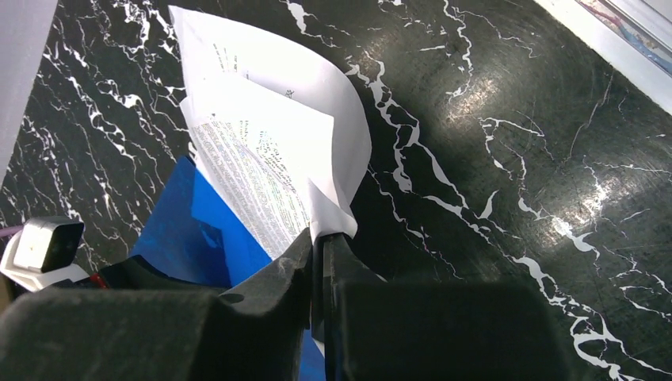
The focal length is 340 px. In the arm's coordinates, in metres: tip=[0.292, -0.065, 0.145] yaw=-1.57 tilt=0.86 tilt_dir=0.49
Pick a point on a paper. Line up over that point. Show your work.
Paper: pixel (272, 107)
Going straight down, the gripper lands at: (406, 194)
Error right in the image ≈ -0.032 m
Error up in the image ≈ 0.056 m
Image right, in the arm's axes = (cos(yaw), sin(yaw)) = (cos(-1.57), sin(-1.57)) = (0.001, -1.000)
Image up, in the arm's axes = (-sin(yaw), cos(yaw)) = (1.000, 0.001)
Move = error right · image right + error up · image up = -0.032 · (0.001, -1.000) + 0.056 · (1.000, 0.001) = (0.056, 0.032) m
Target = tip + move = (0.292, -0.065) + (0.056, 0.032) = (0.348, -0.033) m
Distance to move = √(0.056² + 0.032²) = 0.064 m
Lined up before the move (within 0.02 m)? 0.064 ≥ 0.02, so no
